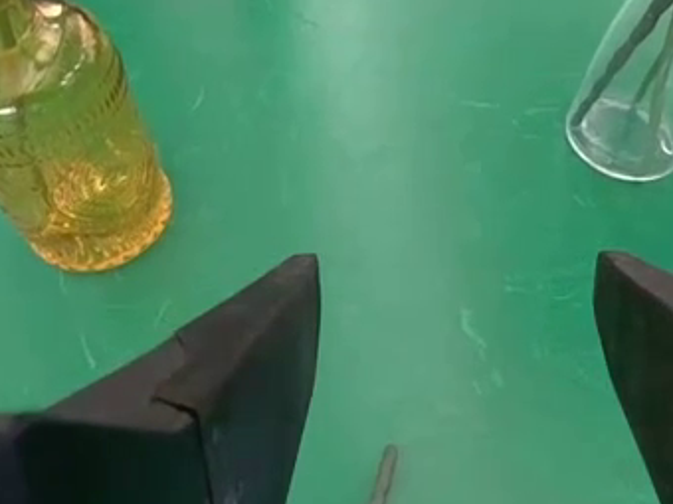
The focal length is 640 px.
[request] In which direction and by how much should the end effector translate sideways to align with the vase at pixel (x=644, y=95)?
1. 10 cm right
2. 10 cm left
[reply] 1
[request] What's the remaining forward stroke to the vase at pixel (x=644, y=95)?
1. 18 cm
2. 10 cm
[reply] 1
